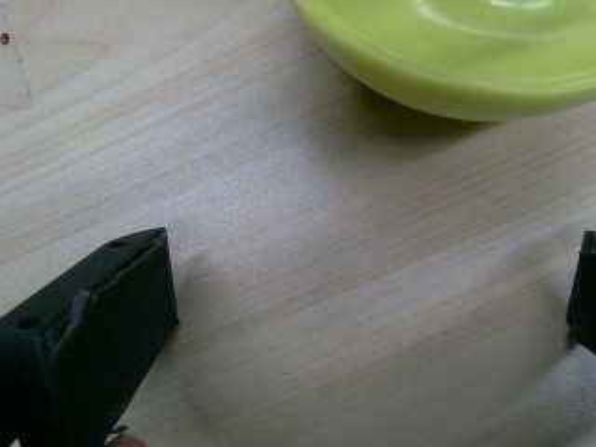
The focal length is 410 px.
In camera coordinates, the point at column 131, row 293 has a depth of 3 inches.
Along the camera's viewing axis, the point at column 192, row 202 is 4 inches out.
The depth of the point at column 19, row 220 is 4 inches.
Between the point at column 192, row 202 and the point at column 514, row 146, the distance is 3 inches.
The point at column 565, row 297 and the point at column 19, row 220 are 6 inches apart.
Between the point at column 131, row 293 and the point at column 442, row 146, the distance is 3 inches.
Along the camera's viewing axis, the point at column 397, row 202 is 4 inches out.
